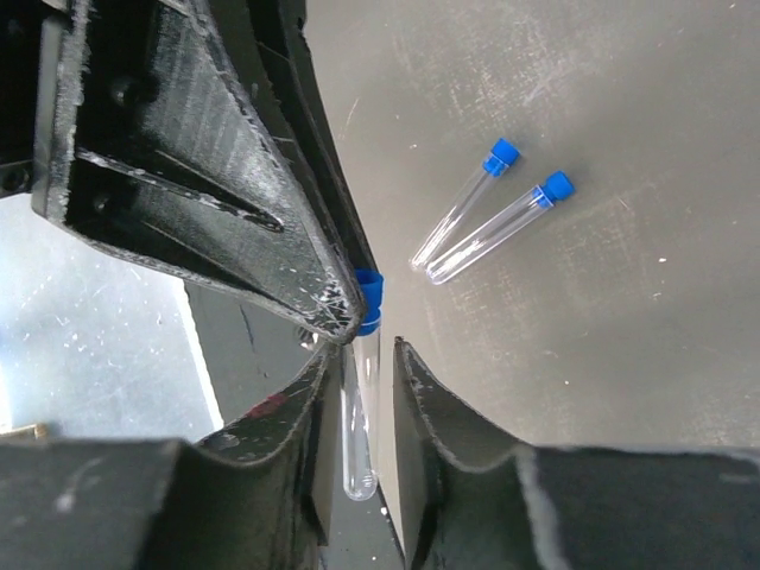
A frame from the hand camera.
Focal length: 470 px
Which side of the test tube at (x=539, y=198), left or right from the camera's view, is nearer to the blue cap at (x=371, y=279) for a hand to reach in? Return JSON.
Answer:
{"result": "left"}
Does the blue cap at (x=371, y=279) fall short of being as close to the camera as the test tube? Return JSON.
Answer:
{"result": "no"}
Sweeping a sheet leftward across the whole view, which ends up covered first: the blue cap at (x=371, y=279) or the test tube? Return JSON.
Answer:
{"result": "the test tube"}
